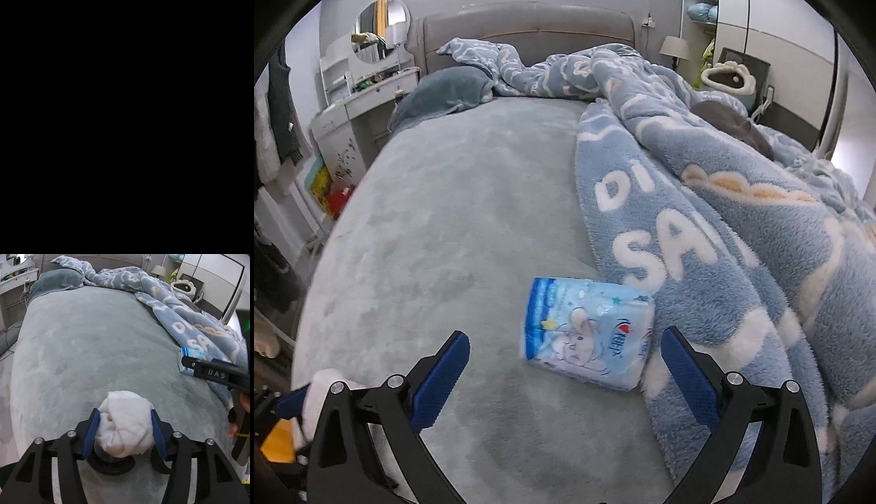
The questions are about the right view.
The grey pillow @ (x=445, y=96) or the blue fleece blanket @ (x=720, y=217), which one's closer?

the blue fleece blanket

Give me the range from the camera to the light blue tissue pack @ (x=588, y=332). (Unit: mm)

125 mm

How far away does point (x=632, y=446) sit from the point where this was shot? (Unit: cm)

10.3 cm

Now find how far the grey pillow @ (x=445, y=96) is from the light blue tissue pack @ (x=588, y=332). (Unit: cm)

88.6 cm

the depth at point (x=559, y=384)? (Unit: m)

0.131 m

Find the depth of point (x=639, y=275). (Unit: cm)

14.9 cm

